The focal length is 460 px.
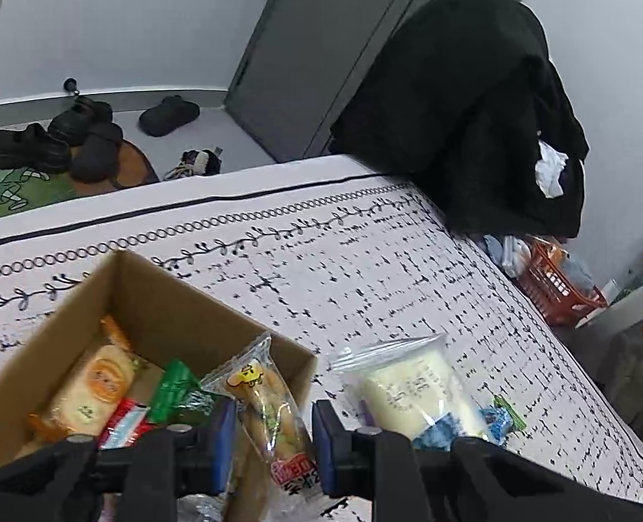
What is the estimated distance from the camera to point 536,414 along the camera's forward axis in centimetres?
48.9

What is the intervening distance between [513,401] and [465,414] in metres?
0.368

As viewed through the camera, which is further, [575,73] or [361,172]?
[575,73]

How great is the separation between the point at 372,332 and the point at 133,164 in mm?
987

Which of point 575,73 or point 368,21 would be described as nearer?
point 575,73

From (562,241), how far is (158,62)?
1.274 m

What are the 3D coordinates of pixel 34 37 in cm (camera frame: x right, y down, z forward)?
(-74.9, -63.1, 94.9)

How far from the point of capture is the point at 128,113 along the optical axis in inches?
53.21

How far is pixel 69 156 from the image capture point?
3.369 ft

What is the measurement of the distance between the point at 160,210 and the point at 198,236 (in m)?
0.048

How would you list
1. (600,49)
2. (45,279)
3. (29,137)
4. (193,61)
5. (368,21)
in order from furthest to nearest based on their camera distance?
1. (193,61)
2. (368,21)
3. (29,137)
4. (600,49)
5. (45,279)

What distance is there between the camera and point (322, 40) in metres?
1.333

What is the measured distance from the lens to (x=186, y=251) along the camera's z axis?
1.412ft

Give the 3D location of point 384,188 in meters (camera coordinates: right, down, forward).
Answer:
(0.096, -0.109, 0.681)

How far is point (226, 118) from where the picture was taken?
162.5 centimetres

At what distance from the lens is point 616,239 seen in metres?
0.916

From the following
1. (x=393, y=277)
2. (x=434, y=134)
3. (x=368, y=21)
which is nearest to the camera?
(x=393, y=277)

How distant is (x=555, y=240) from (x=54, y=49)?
1.338 meters

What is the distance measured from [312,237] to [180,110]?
43.06 inches

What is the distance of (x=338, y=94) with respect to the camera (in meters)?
1.345

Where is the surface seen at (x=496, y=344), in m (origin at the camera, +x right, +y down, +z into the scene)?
(0.225, 0.102, 0.548)

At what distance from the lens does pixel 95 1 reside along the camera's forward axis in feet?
3.295

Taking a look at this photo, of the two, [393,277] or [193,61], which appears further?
[193,61]
